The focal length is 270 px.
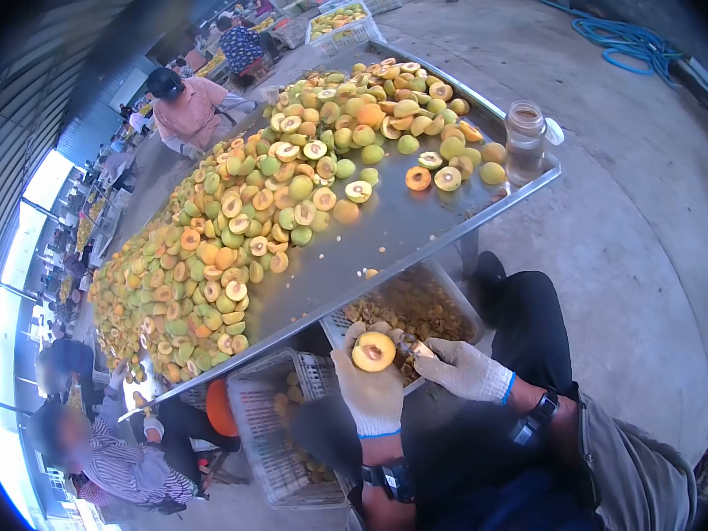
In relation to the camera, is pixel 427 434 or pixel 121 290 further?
pixel 121 290

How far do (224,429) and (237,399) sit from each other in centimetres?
23.2

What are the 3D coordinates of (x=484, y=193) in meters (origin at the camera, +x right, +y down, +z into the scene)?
(0.305, -0.172, 0.572)

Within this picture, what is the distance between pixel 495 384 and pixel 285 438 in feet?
3.22

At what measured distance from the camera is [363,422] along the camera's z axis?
337mm

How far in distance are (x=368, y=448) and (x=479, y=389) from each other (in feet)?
0.60

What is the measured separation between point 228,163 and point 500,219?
99.1 centimetres

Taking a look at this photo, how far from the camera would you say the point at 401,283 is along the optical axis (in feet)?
3.09

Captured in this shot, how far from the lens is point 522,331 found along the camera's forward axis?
0.37m

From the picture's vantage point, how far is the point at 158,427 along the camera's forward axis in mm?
738

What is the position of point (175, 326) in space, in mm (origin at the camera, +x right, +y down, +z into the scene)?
(-559, 184, 704)

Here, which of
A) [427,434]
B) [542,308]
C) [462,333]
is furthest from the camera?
[462,333]

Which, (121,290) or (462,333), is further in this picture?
(121,290)

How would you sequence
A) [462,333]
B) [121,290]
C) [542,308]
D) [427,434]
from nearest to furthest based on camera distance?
[542,308], [427,434], [462,333], [121,290]

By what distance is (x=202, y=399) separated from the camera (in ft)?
3.52

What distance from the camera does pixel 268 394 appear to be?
1.00 meters

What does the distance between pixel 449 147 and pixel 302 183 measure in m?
0.39

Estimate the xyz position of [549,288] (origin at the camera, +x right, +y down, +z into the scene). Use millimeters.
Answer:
(356, 40, 404)

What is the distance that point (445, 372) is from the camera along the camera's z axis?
326 millimetres

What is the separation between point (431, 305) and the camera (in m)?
0.83

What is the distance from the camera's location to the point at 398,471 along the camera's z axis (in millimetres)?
282

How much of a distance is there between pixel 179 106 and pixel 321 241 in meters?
1.39

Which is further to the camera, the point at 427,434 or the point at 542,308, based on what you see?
the point at 427,434
